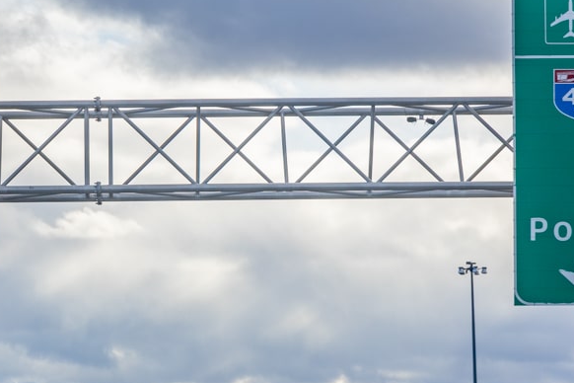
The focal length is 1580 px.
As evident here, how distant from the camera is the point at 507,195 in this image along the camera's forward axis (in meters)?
28.4

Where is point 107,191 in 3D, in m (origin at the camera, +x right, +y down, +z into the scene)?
(-3.14, 0.01, 27.72)

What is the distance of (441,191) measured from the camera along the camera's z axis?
28.1 meters

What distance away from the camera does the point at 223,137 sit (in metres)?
27.9

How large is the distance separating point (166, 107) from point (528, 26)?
6687mm

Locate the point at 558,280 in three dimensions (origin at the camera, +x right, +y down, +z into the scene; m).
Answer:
(4.30, 1.41, 24.89)

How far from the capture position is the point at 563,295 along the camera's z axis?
81.5 ft

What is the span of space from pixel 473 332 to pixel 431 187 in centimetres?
4144

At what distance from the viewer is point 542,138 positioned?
25.3 metres

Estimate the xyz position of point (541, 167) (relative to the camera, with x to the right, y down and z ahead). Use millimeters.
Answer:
(4073, -385, 25204)

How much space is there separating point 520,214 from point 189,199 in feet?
20.2

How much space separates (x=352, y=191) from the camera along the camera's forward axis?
27967 millimetres

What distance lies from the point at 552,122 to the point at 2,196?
31.1 feet

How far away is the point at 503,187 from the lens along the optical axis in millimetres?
28130

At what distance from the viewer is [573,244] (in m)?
25.0

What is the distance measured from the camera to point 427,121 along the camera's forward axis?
28416mm

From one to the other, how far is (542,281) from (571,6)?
445 cm
